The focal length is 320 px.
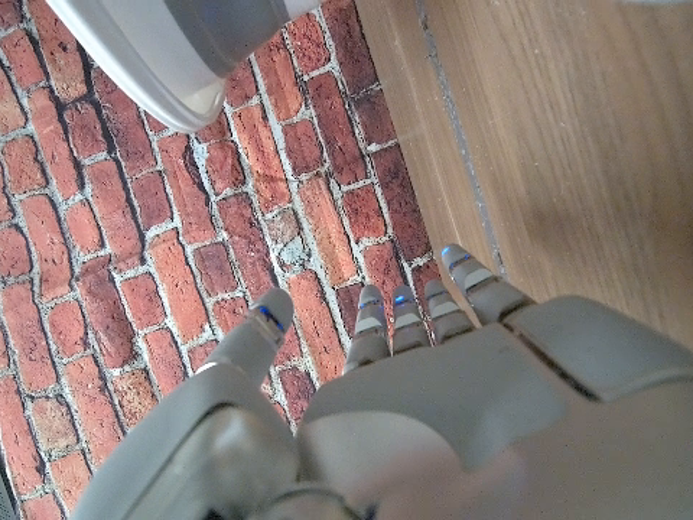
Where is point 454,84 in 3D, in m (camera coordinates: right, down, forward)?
(0.087, -0.129, 0.257)

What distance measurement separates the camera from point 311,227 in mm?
560

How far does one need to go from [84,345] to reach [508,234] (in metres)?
0.69

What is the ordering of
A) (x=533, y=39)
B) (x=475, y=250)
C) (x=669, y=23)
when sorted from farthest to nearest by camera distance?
(x=475, y=250) → (x=533, y=39) → (x=669, y=23)

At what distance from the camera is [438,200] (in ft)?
1.33

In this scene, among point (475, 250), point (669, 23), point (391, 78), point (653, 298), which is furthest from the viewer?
point (391, 78)

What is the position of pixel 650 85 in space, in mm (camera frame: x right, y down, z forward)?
(102, -54, 105)

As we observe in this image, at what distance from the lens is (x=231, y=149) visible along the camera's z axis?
1.892 feet

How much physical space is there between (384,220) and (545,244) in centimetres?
36.2

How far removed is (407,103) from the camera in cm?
40.9

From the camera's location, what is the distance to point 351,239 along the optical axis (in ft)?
1.82

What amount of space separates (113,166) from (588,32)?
690 millimetres

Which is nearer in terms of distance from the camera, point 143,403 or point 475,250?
point 475,250

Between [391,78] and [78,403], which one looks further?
[78,403]

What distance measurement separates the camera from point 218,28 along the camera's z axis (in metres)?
0.18

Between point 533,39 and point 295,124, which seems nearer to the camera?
point 533,39

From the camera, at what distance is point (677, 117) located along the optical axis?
9.9 centimetres

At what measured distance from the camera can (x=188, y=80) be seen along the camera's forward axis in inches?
7.24

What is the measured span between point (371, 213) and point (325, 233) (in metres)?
0.09

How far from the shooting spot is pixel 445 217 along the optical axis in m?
0.40

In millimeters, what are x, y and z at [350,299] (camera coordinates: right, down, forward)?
(8, 64, 559)

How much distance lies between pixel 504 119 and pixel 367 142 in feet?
1.23

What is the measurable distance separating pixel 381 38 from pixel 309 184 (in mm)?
225
